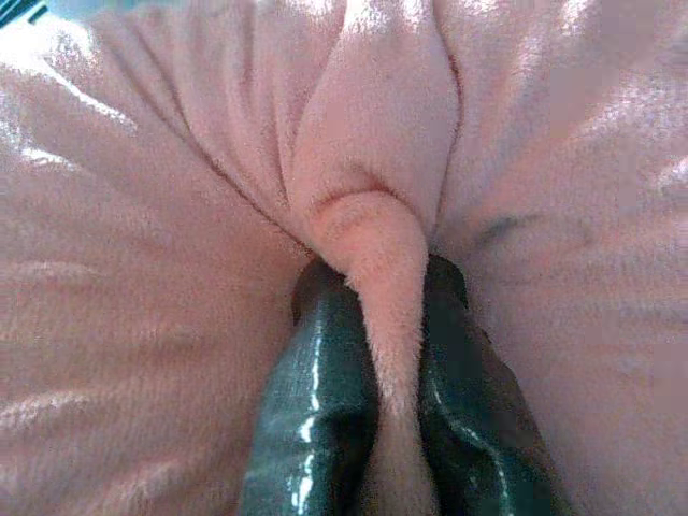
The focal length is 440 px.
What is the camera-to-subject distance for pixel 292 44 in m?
0.09

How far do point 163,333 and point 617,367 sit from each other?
0.08 meters

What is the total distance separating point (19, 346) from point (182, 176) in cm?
4.5

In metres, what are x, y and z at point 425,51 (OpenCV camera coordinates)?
(0.014, -0.040, 0.084)

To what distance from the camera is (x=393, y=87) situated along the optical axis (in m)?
0.08

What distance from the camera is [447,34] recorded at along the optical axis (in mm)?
86

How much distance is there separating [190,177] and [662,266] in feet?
0.31

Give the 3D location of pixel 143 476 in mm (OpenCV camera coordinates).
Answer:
(-31, 33, 66)

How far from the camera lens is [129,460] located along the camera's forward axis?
6.7cm

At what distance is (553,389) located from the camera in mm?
79

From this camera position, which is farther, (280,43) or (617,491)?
(280,43)

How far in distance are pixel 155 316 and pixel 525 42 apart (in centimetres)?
8.7

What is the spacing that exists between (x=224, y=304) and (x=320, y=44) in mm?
55

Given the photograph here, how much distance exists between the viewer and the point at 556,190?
84 mm

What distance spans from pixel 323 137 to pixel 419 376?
4.8cm

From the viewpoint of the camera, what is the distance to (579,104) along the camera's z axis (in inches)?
3.34

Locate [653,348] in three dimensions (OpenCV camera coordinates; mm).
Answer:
(51, 15, 74)

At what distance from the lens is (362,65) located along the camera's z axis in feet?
0.27

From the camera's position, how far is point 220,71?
9.7cm

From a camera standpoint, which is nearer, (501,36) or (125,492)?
(125,492)
